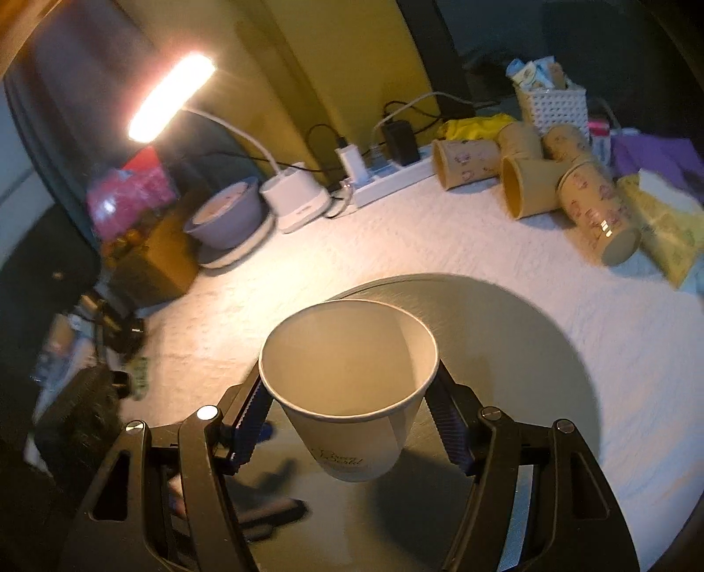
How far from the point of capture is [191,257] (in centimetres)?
47.0

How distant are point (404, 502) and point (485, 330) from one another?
0.141 meters

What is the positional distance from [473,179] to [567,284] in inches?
7.77

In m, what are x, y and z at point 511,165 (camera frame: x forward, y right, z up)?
(0.229, 0.176, 0.132)

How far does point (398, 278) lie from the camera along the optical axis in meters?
0.272

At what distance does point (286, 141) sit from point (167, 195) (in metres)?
0.282

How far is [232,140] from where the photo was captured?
0.401 m

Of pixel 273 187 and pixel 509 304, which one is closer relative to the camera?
pixel 509 304

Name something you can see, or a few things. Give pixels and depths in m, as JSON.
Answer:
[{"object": "loaded power strip", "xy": [391, 174], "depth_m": 0.386}, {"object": "white cup", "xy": [347, 383], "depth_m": 0.131}, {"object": "bowl", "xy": [226, 215], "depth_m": 0.399}, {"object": "lit desk lamp", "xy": [171, 97], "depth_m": 0.216}]

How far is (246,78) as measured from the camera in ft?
0.974

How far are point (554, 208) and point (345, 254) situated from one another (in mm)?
261

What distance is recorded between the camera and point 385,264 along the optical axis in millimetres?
297

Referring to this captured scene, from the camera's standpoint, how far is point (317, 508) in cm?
14.7

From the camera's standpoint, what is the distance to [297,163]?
1.420 feet

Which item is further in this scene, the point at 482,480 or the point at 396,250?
the point at 396,250

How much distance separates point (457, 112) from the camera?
364mm

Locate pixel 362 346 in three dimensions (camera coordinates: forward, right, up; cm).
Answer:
(13.1, 0.7, -2.8)

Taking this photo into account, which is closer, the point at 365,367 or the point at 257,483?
the point at 365,367
